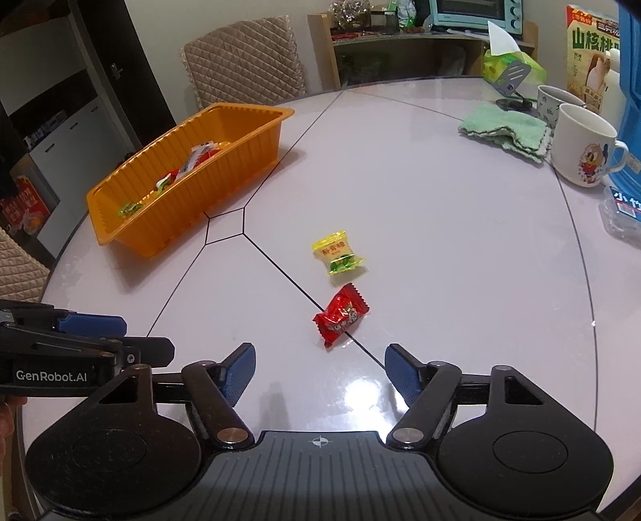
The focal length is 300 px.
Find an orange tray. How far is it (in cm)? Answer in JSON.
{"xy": [257, 148], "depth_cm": 33.3}
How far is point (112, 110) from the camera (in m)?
2.085
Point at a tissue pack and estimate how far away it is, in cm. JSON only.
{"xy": [492, 68], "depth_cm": 43.3}
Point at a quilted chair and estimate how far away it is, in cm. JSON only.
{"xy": [244, 72], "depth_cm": 91.8}
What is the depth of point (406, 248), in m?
0.249
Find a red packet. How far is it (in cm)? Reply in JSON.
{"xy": [341, 315], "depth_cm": 20.1}
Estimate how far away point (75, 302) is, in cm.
30.1
